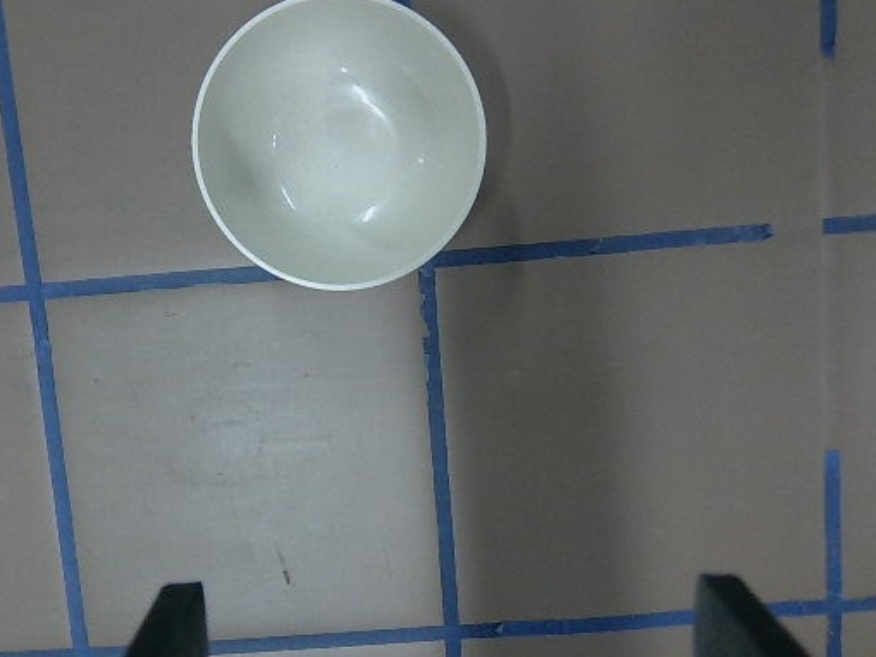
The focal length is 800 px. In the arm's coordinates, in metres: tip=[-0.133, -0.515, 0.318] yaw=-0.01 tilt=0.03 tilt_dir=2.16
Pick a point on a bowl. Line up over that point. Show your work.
Bowl: pixel (338, 126)
Where the gripper would land: (418, 356)
Offset right in the picture ≈ -0.045 m
Offset up in the picture ≈ 0.141 m
Picture right, in the arm's axes = (cos(yaw), sin(yaw)) = (cos(-0.01), sin(-0.01)) = (1.000, -0.010)
Picture up, in the arm's axes = (-sin(yaw), cos(yaw)) = (0.010, 1.000)
Move = offset right × picture right + offset up × picture up = -0.045 × (1.000, -0.010) + 0.141 × (0.010, 1.000) = (-0.044, 0.141) m
Goal = tip + move = (-0.133, -0.515) + (-0.044, 0.141) = (-0.177, -0.374) m
Distance to move = √((-0.044)² + 0.141²) = 0.148 m
Lined up already (within 0.02 m)? 0.148 ≥ 0.02, so no
